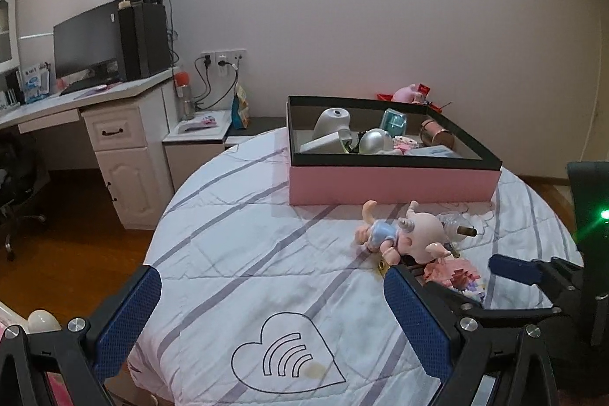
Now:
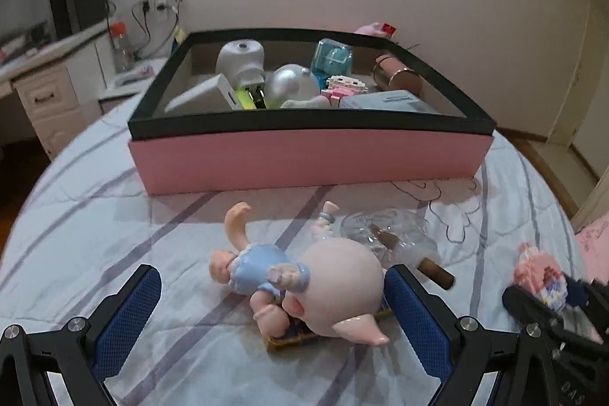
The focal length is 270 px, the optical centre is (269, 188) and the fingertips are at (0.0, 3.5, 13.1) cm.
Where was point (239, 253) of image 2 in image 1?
[372, 224]
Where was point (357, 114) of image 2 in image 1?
[421, 158]
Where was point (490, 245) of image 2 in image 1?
[502, 237]
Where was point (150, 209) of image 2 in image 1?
[296, 211]
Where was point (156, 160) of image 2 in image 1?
[305, 180]
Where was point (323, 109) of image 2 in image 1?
[403, 155]
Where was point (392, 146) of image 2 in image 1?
[439, 178]
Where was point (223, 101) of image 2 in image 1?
[341, 148]
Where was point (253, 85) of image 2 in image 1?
[345, 140]
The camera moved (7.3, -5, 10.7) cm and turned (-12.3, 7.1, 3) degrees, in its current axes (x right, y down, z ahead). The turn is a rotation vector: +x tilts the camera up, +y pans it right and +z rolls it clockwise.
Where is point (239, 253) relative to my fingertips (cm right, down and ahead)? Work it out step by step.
Match in image 1: (372, 224)
Lens distortion: too large to triangulate
Estimated depth ≈ 11.8 cm
Right of the camera = (x − centre x) × depth / focal length = (239 − 269) × 11.8 / 270 = -1.3 cm
Down from the camera = (y − centre y) × depth / focal length = (253 − 188) × 11.8 / 270 = 2.8 cm
From the fingertips = (right, down, depth) − fingertips = (-1.3, 2.8, 11.8) − (0.0, 3.5, 13.1) = (-1.3, -0.7, -1.3) cm
Between the fingers? yes
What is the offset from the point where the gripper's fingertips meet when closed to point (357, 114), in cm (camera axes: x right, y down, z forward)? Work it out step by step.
Match in image 1: (421, 158)
Lens distortion: too large to triangulate
Estimated depth ≈ 15.0 cm
Right of the camera ≈ 5.2 cm
Down from the camera ≈ -4.4 cm
From the fingertips = (right, down, depth) − fingertips = (5.2, -4.4, 15.0) − (0.0, 3.5, 13.1) = (5.2, -7.9, 1.9) cm
Between the fingers? no
